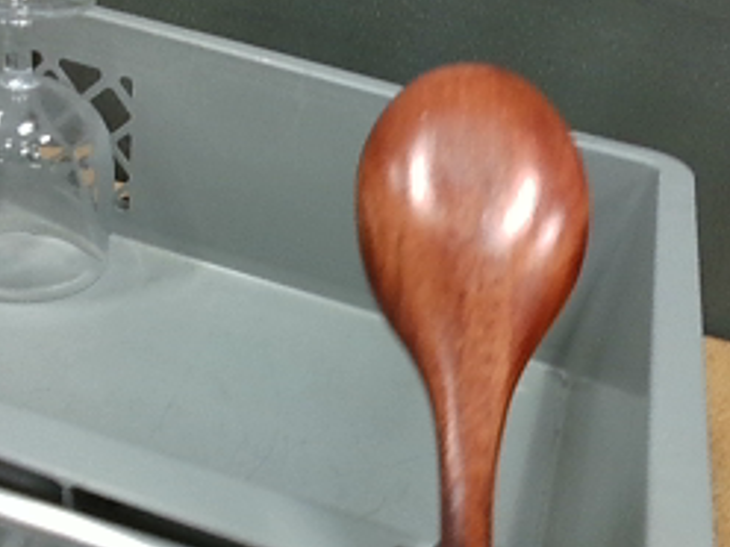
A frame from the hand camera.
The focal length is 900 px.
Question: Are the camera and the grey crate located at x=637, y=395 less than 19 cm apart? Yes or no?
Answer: No.

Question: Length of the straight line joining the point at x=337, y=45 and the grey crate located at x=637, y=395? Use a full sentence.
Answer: The estimated distance from the grey crate located at x=637, y=395 to the point at x=337, y=45 is 37.3 cm.

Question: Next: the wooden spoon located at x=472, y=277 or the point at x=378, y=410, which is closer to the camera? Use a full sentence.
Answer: The nearer to the camera, of the wooden spoon located at x=472, y=277 and the point at x=378, y=410, is the wooden spoon located at x=472, y=277.

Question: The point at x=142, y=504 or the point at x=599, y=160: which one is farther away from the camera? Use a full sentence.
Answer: Of the pair the point at x=142, y=504 and the point at x=599, y=160, the one farther out is the point at x=599, y=160.

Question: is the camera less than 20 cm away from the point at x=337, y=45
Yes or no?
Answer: No.

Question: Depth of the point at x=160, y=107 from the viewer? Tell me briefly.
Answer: The depth at the point at x=160, y=107 is 46.2 cm.

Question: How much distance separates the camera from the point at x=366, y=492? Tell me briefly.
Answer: The point at x=366, y=492 is at a depth of 35.9 cm.

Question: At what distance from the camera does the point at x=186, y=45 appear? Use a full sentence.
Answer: The distance between the lens and the point at x=186, y=45 is 44.4 cm.

